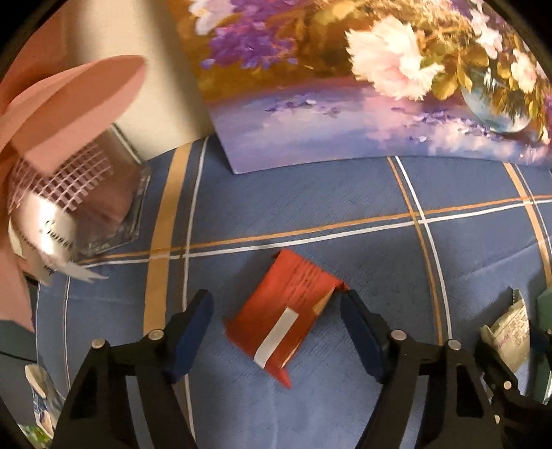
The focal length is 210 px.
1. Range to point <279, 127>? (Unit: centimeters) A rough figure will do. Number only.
16
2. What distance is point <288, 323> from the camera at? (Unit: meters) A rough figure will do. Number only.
0.11
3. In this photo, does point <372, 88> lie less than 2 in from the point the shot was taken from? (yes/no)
no
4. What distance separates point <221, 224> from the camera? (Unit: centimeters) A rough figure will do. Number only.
18
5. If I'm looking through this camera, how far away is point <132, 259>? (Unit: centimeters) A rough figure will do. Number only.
18
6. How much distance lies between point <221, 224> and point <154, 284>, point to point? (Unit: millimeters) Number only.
84
